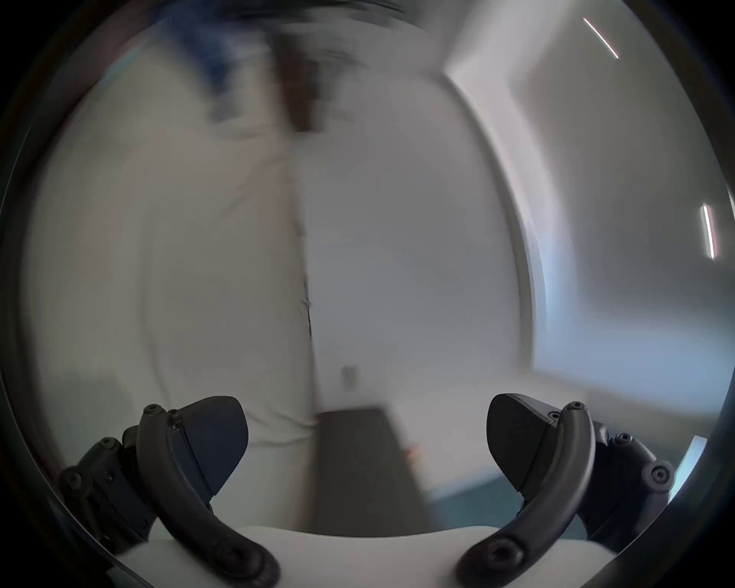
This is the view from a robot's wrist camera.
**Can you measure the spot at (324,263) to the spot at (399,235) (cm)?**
32.9 cm

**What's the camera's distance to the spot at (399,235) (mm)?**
881 mm

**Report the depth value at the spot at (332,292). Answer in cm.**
85.0 cm

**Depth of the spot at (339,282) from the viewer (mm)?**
853 mm

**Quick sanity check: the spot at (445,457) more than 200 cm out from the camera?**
no

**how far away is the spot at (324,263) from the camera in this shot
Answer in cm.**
85.0 cm

